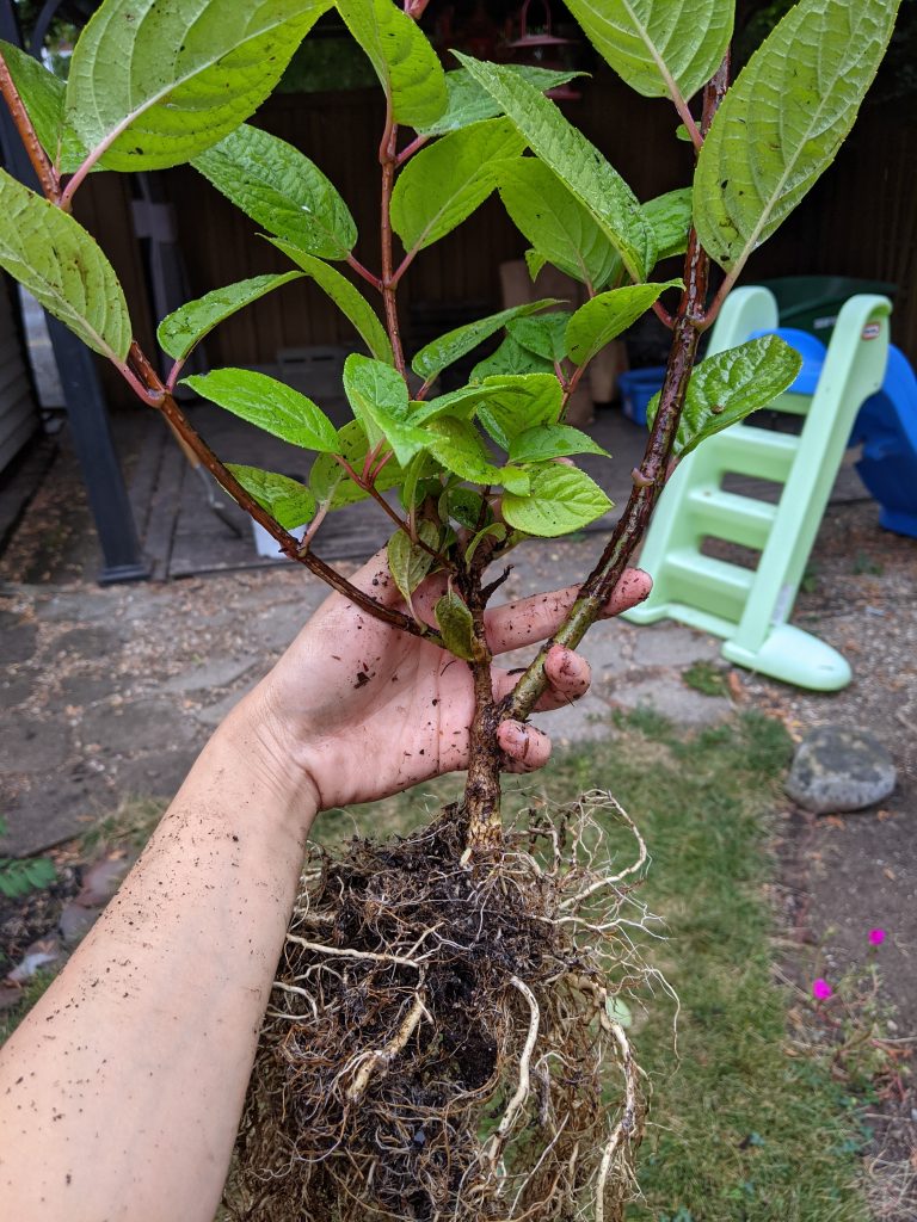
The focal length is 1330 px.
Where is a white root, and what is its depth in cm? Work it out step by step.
Location: (523, 1077)
Edges: (494, 1167), (533, 994)
Apparent size = sqrt((533 - 494)^2 + (1167 - 994)^2) = 177 px
Physical size ≈ 8.3 cm
Depth = focal length * physical size / apparent size = 1330 * 8.3 / 177 = 62.4 cm
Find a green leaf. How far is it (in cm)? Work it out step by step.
Location: (573, 164)
Edges: (456, 51), (654, 261)
Apparent size = sqrt((654 - 456)^2 + (261 - 51)^2) = 289 px
Physical size ≈ 12.2 cm
Depth = focal length * physical size / apparent size = 1330 * 12.2 / 289 = 56.1 cm
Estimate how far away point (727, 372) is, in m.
0.63
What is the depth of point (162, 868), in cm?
67.3
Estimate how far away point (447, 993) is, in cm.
66.2
